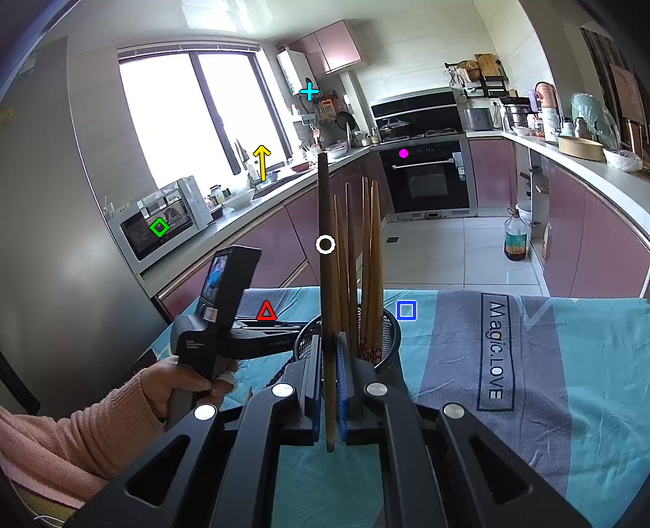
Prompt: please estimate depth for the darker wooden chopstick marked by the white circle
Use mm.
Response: about 114 mm

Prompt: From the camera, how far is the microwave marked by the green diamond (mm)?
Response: about 792 mm

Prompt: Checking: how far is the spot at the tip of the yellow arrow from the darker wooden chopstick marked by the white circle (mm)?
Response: about 2251 mm

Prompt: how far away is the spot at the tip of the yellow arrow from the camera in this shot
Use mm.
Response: about 1945 mm

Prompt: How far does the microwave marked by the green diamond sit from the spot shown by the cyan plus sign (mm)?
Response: about 2145 mm

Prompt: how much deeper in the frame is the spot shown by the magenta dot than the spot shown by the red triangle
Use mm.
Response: about 1507 mm

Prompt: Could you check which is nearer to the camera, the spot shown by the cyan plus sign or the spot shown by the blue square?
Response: the spot shown by the blue square

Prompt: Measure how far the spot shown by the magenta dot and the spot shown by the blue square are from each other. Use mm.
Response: about 2091 mm

